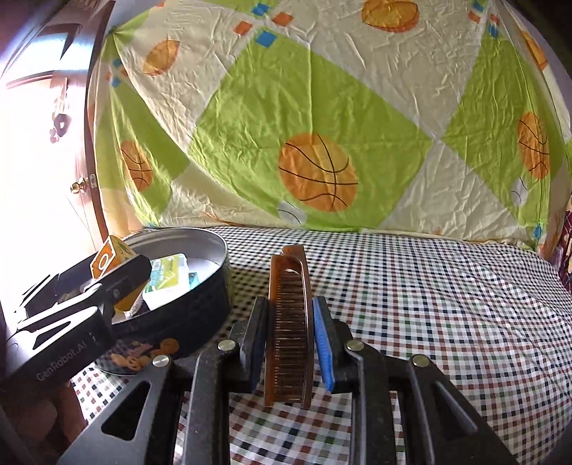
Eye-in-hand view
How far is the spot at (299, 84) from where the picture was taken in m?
0.335m
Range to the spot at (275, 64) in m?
0.324m
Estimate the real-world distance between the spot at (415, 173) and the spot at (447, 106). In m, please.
0.167m
